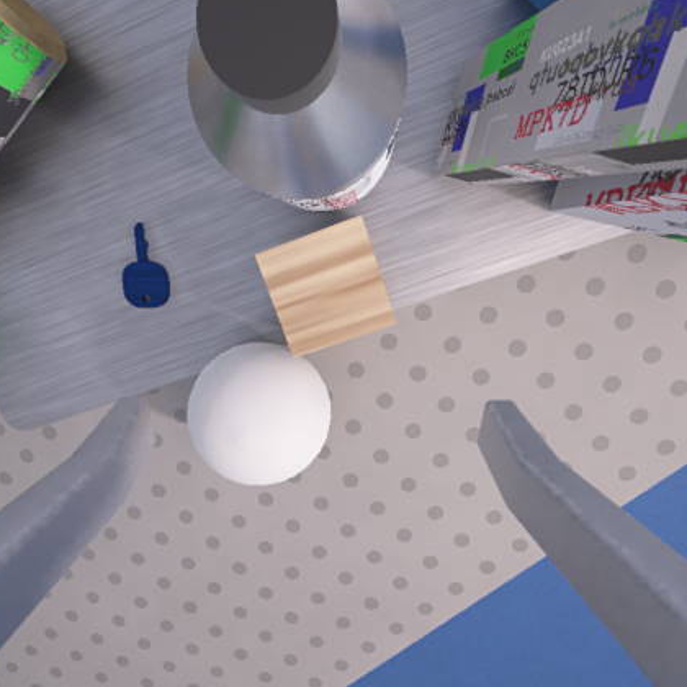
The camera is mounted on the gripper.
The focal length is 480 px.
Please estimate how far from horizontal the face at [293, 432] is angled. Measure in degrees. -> 38
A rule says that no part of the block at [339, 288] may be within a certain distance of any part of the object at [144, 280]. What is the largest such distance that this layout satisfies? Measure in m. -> 0.058
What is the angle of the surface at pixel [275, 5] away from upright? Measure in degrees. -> 90
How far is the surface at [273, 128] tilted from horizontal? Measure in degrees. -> 54
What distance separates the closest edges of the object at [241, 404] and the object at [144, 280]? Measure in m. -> 0.046
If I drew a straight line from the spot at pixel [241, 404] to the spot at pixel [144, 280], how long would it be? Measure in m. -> 0.099
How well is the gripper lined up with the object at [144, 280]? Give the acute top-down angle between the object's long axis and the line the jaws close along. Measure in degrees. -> 89
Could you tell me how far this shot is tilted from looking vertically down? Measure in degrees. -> 13
